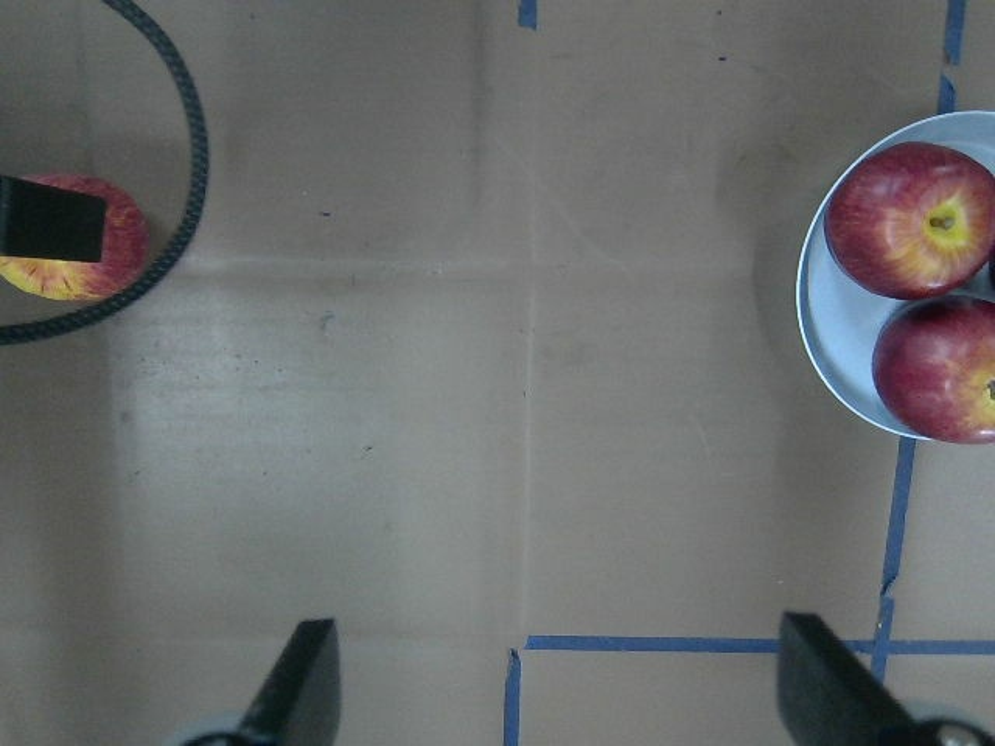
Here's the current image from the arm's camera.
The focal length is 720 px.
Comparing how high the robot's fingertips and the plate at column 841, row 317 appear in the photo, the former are lower.
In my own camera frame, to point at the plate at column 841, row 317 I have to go up.
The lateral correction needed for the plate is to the right.
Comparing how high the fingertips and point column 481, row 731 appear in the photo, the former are higher.
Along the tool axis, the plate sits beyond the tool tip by 25.6 cm.
